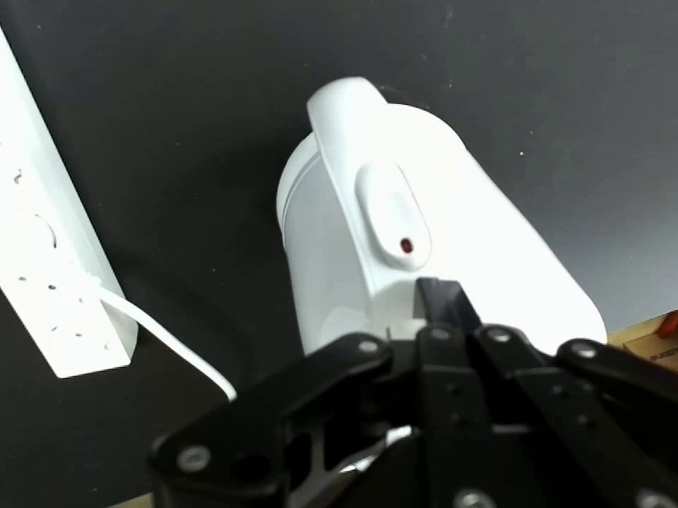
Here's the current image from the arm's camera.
### What depth would a depth sensor at the camera report for the point located at (x=613, y=134)?
Around 35.7 centimeters.

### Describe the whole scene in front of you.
My black gripper with metal screws reaches in from the bottom of the view toward a smooth white plastic appliance that has a raised strip and a small dark red spot. It rests on a dark, lightly speckled surface, with a white power strip and its plugged-in white cord on the left. At the lower right edge, there is a bit of something tan and reddish beyond the dark surface.

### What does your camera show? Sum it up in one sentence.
A rounded white plastic appliance with a small dark red spot on top sits on a dark surface in front of my black gripper, with a white power strip and cord to the left.

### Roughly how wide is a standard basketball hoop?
A standard basketball hoop is about 46 centimetres (18 inches) across on the inside.

### camera to the spot at pixel (x=544, y=50) longer than camera to the spot at pixel (x=557, y=183)?
no

### Estimate how far from the lens the spot at pixel (x=665, y=351) is.
I'd say 153.1 centimeters.

